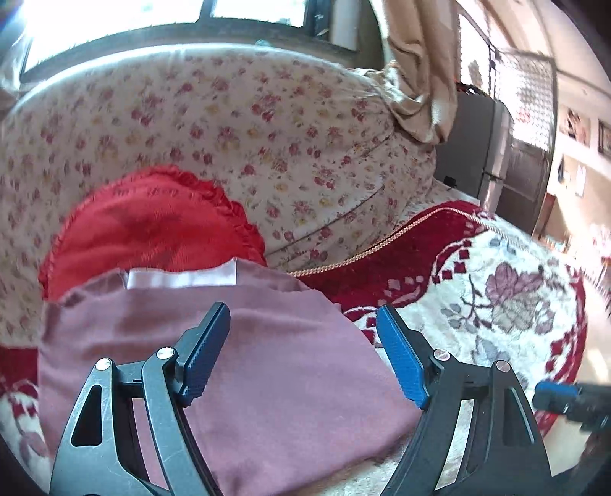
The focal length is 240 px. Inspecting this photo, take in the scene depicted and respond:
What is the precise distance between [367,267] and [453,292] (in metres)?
0.181

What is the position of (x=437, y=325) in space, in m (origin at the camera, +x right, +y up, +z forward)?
(0.210, -0.119, 0.310)

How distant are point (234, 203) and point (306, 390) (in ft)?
1.099

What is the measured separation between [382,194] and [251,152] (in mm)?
340

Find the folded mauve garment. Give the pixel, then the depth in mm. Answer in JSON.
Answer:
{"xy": [236, 366], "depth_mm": 217}

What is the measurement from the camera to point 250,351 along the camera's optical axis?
23.3 centimetres

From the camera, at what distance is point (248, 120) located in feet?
1.426

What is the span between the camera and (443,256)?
429 millimetres

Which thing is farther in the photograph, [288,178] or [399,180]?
[399,180]

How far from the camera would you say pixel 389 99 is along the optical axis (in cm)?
56.9

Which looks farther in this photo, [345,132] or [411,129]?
[411,129]

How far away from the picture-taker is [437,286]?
0.401 metres

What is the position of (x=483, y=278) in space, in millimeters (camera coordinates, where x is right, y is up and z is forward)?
(351, -56, 356)

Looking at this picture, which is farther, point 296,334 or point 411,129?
point 411,129

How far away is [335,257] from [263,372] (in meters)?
0.334

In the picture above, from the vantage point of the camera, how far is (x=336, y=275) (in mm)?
409

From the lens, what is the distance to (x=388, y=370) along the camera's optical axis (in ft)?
0.661

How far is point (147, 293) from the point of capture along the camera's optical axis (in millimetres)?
224
